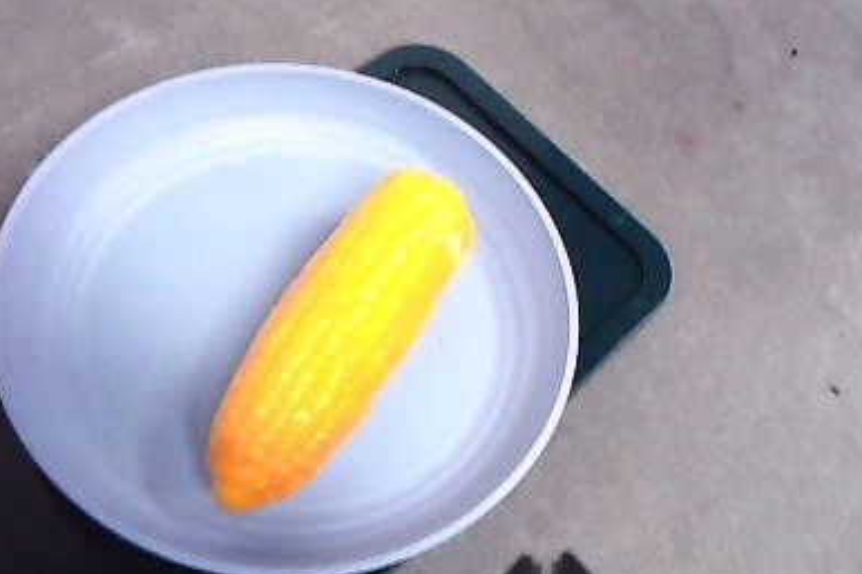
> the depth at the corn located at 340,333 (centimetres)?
34
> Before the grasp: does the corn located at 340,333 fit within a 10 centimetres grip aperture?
yes
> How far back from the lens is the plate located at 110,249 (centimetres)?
37
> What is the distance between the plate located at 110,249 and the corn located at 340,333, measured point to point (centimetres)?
10
